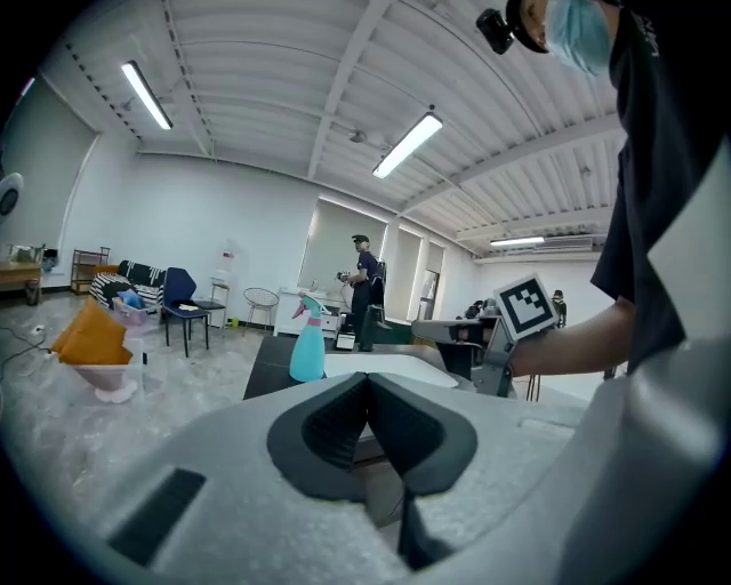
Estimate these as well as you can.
Find the distance between pixel (375,141) and the camera. A rough figure will do. 1.6 m
please estimate depth for pixel (463,248)
A rough figure will do. 4.7 m
the spray bottle near (305,339) or pixel (219,296) nearer to camera the spray bottle near (305,339)
How much depth separates pixel (221,353) from pixel (334,311)? A rough figure will do. 1.3 m
is pixel (210,270) closer than 1 m to the camera
Answer yes or no. no
What's the 3D distance the spray bottle near (305,339) to pixel (375,141)? A rough figure will do. 2.2 m
